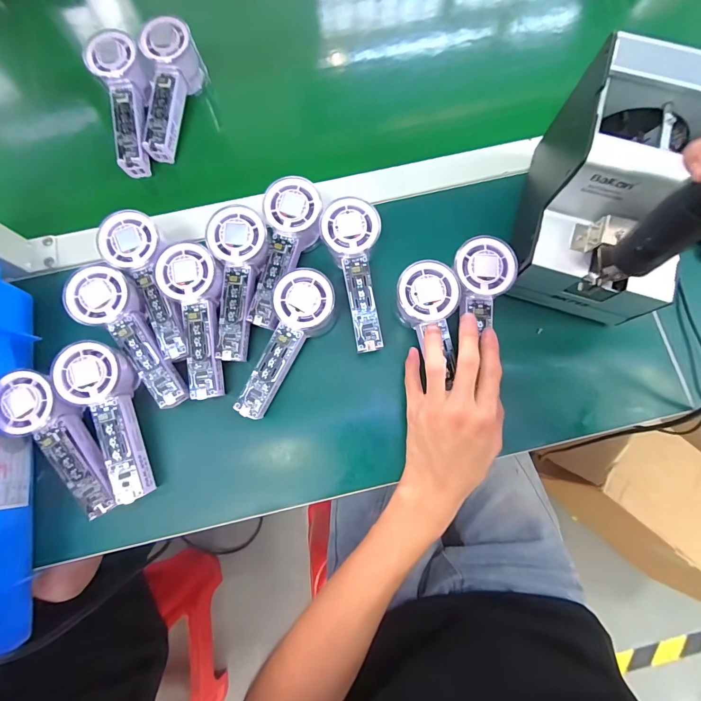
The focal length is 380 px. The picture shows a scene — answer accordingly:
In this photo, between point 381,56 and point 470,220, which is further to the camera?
point 381,56

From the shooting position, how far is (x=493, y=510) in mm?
516

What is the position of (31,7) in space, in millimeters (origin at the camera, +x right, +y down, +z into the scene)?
(-497, -536, 588)

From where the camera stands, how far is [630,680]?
3.358 ft

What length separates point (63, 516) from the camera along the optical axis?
38.0 cm

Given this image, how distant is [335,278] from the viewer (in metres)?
0.405

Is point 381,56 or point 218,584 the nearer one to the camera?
point 381,56

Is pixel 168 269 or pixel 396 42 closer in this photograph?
pixel 168 269

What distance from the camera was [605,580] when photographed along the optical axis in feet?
3.827

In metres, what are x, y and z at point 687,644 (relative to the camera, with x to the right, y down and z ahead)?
(0.902, 0.786, 1.007)

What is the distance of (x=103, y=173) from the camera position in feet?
1.568

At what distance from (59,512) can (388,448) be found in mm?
338

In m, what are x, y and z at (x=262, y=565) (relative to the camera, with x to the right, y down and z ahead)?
(-0.248, 0.607, 1.064)

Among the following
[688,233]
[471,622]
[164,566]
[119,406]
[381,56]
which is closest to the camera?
[688,233]

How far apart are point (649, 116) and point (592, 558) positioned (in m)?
1.325

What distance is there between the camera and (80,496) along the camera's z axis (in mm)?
336

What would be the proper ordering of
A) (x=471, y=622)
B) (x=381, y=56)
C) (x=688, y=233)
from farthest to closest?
(x=381, y=56)
(x=471, y=622)
(x=688, y=233)

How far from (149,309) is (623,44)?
1.513ft

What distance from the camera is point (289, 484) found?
0.376m

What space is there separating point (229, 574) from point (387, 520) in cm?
94.9

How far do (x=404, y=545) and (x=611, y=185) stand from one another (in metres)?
0.337

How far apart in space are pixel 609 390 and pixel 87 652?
0.711 metres

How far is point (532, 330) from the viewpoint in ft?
1.315
